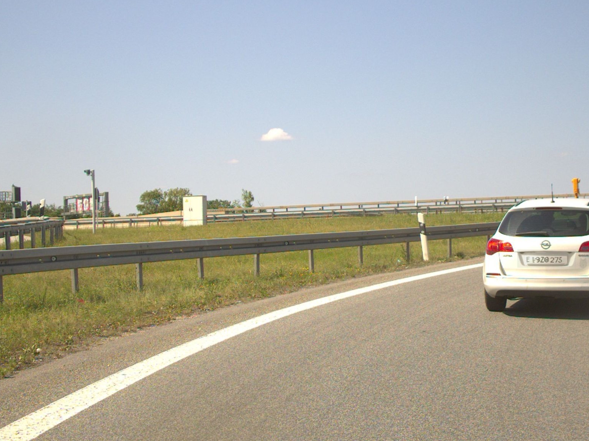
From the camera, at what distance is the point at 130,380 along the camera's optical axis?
10.9m

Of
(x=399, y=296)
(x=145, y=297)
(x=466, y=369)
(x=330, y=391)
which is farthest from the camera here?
(x=399, y=296)

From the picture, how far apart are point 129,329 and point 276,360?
104 inches

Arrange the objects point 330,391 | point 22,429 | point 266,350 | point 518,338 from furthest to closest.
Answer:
point 518,338 → point 266,350 → point 330,391 → point 22,429

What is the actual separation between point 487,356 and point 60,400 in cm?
478

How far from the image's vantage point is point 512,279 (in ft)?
51.6

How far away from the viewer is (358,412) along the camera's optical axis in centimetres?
955

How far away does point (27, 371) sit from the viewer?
36.7 ft

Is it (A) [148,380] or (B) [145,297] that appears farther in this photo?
(B) [145,297]

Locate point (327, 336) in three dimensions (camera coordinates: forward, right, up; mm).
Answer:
(14450, 365, -1279)

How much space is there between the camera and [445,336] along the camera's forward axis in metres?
14.3

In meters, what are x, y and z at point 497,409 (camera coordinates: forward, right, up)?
(9.84, 1.53, -1.42)

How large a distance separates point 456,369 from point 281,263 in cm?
1691

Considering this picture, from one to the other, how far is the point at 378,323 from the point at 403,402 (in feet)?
19.5

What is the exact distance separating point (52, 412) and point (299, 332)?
5.85 meters

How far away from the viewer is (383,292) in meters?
20.6

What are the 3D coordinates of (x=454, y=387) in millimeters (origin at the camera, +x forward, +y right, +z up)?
(10820, 1328, -1380)

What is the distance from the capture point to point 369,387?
429 inches

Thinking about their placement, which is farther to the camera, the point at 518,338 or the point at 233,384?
the point at 518,338

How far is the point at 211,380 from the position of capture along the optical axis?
10965 millimetres

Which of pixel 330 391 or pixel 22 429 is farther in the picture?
pixel 330 391

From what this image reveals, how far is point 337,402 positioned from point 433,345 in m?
4.01

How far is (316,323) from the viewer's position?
1573 centimetres
